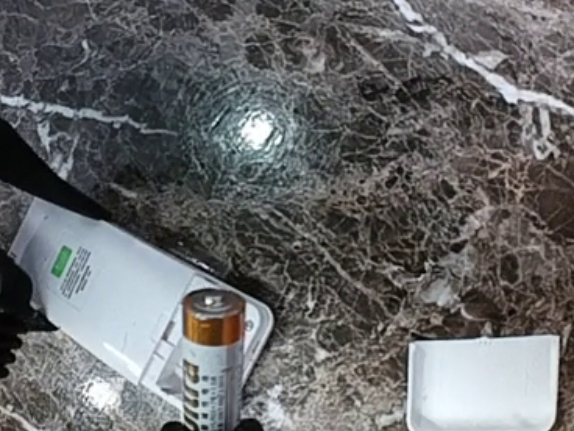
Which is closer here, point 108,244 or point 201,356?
point 201,356

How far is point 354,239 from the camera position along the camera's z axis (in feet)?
0.696

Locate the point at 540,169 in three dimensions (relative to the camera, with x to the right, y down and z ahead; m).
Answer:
(0.099, -0.016, 0.194)

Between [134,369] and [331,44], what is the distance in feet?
0.536

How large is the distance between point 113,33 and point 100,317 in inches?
6.06

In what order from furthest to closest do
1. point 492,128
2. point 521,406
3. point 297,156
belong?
1. point 297,156
2. point 492,128
3. point 521,406

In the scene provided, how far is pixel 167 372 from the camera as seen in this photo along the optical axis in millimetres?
210

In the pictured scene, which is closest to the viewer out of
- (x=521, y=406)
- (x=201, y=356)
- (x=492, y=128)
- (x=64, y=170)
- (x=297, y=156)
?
(x=201, y=356)

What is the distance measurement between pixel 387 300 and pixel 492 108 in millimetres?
86

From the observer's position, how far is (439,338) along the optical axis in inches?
7.72

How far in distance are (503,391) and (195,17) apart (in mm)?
219

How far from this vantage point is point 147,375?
8.21 inches

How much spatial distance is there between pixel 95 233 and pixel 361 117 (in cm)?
12.7

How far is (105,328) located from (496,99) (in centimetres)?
18.9

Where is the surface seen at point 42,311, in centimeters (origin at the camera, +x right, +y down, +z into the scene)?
(-11.3, 4.7, 23.0)

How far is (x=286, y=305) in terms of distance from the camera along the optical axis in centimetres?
21.6

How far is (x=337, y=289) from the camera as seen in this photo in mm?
211

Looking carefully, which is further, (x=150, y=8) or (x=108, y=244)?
(x=150, y=8)

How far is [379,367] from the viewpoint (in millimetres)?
201

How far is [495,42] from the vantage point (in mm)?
206

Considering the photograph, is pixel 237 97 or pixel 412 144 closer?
pixel 412 144

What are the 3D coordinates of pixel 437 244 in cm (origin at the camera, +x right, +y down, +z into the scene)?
(5.8, 1.2, 20.2)

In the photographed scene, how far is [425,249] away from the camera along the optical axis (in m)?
0.203
